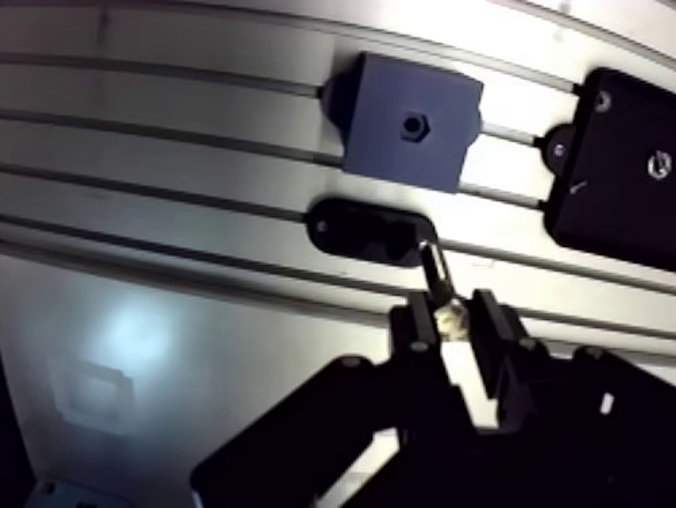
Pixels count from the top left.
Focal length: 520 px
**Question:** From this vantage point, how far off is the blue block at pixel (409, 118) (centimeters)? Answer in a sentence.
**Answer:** I'd say 31.5 cm.

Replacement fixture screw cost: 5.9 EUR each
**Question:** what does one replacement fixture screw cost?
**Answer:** 5.9 EUR

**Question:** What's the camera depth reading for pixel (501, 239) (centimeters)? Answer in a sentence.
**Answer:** Pixel (501, 239) sits about 41.2 cm away.

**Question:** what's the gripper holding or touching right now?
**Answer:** A small metallic, pin-like part

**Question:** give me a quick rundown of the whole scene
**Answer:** A black gripper reaches in from the bottom over a pale metal surface with long parallel grooves. A blue block, a small rounded black piece and a larger black plate sit on the grooved part. There's a bright light reflection at the lower left.

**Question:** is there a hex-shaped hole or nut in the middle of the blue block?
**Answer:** Yes, there is.

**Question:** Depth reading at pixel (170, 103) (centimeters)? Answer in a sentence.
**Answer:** The depth is 37.3 cm.

